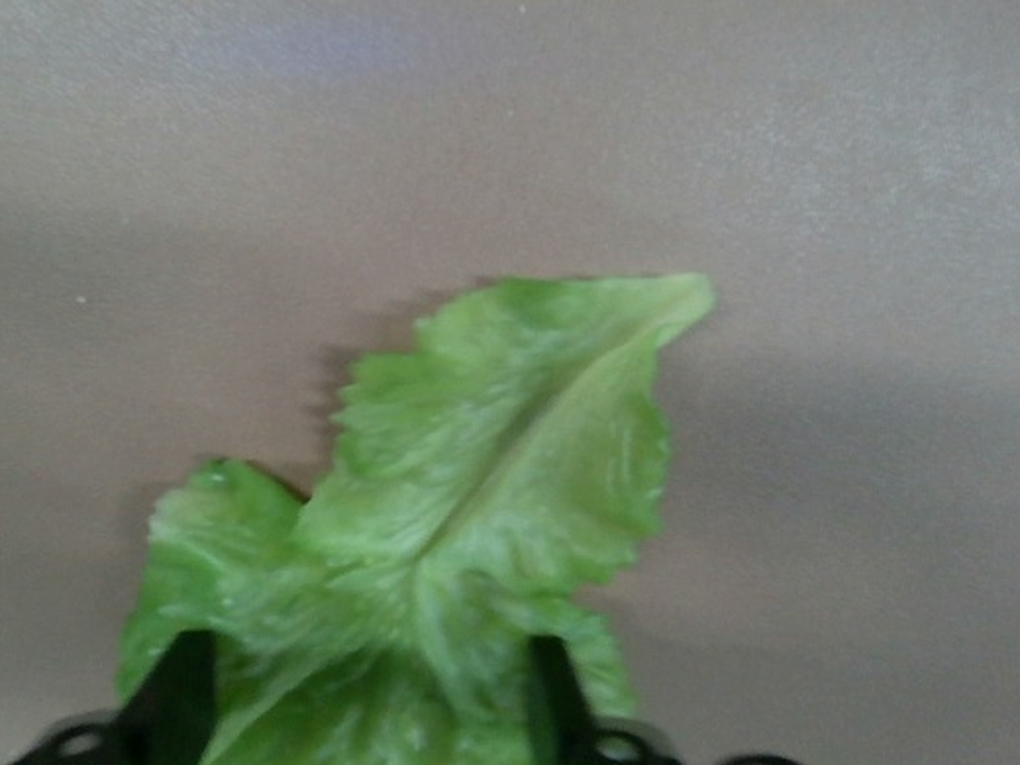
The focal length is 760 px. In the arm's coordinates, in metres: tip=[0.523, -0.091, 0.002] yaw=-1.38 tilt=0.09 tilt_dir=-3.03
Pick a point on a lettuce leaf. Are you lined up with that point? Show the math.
Lettuce leaf: at (495, 479)
Where the gripper would land: (374, 670)
Offset right in the picture: about 0.024 m
Offset up in the picture: about 0.046 m
Picture right, in the arm's axes = (cos(yaw), sin(yaw)) = (cos(-1.38), sin(-1.38)) = (0.190, -0.982)
Picture up, in the arm's axes = (-sin(yaw), cos(yaw)) = (0.982, 0.190)
Move = offset right * picture right + offset up * picture up = 0.024 * (0.190, -0.982) + 0.046 * (0.982, 0.190) = (0.050, -0.015) m
New position = tip + move = (0.523, -0.091) + (0.050, -0.015) = (0.573, -0.106) m
Distance to move = sqrt(0.050^2 + (-0.015)^2) = 0.052 m
Lined up (within 0.02 m)? 0.052 >= 0.02, so no
